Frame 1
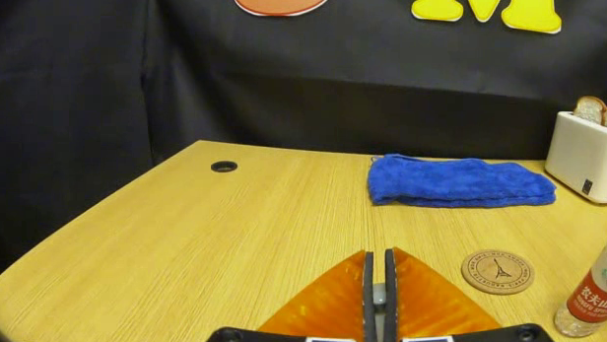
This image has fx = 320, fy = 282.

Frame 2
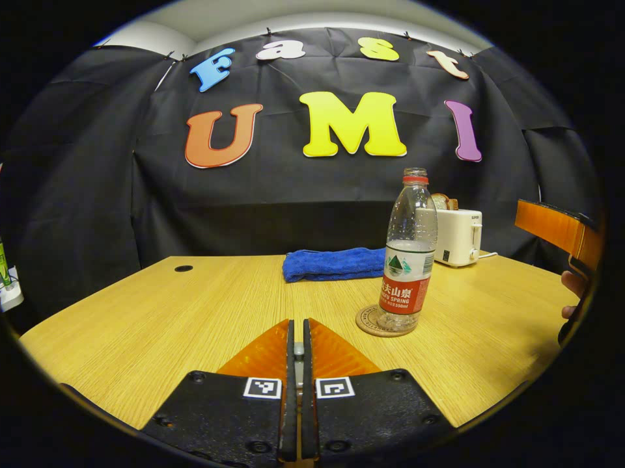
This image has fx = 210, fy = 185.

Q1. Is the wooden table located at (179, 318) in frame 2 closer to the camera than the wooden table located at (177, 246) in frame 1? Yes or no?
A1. yes

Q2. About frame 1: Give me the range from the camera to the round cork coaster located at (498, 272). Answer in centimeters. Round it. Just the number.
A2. 30

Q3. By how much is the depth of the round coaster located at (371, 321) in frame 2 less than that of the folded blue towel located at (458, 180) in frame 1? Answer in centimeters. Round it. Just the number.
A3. 22

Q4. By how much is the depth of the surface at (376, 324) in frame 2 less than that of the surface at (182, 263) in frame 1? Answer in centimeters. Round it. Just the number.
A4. 9

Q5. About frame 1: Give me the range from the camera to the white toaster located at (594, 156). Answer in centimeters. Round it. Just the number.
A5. 38

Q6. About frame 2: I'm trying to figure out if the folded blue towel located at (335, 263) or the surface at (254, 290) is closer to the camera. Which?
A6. surface at (254, 290)

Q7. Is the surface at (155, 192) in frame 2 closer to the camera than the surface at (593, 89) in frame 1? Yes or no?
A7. no

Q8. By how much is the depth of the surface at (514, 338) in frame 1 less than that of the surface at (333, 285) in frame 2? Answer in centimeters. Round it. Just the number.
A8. 34

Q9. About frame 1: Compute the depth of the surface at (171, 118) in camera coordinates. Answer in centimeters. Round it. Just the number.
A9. 81

